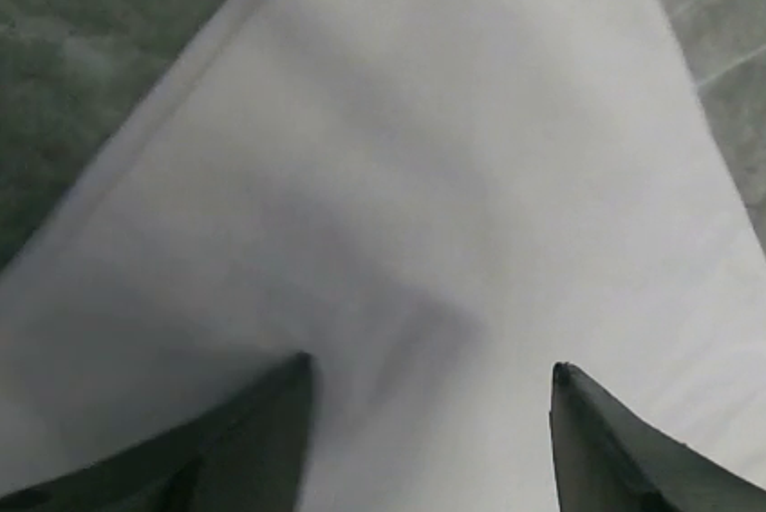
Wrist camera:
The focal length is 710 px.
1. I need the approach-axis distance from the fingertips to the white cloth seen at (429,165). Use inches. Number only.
1.5
